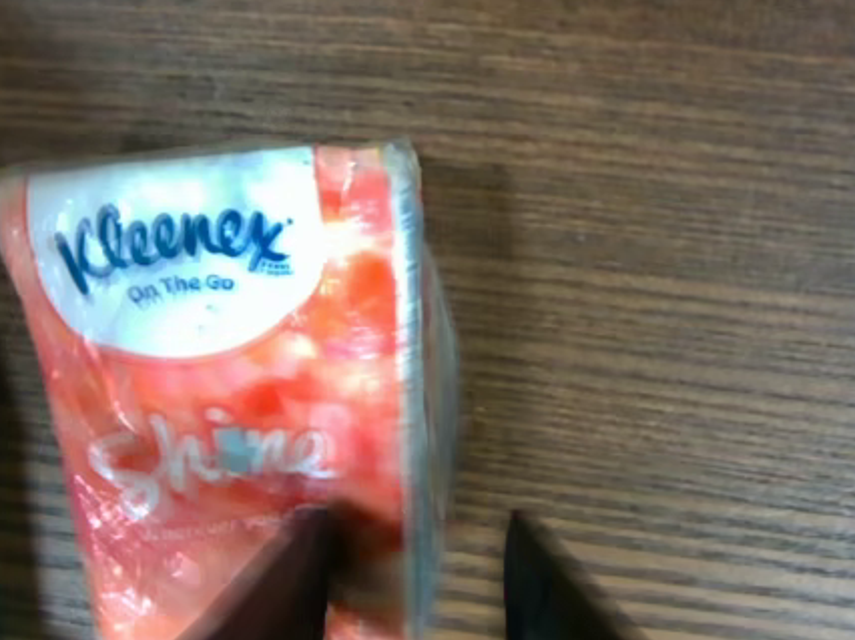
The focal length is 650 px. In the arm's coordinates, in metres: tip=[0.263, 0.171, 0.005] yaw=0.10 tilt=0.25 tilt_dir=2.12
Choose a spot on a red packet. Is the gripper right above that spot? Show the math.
Red packet: pixel (225, 273)
Where the gripper would land: (415, 540)
Error right in the picture ≈ -0.022 m
Error up in the picture ≈ 0.040 m
Picture right, in the arm's axes = (cos(yaw), sin(yaw)) = (cos(0.10), sin(0.10)) = (0.995, 0.100)
Picture up, in the arm's axes = (-sin(yaw), cos(yaw)) = (-0.100, 0.995)
Move = error right × picture right + error up × picture up = -0.022 × (0.995, 0.100) + 0.040 × (-0.100, 0.995) = (-0.026, 0.038) m
New position = tip + move = (0.263, 0.171) + (-0.026, 0.038) = (0.237, 0.209) m
Length of the move = √((-0.026)² + 0.038²) = 0.046 m
Lined up (within 0.02 m)? 0.046 ≥ 0.02, so no
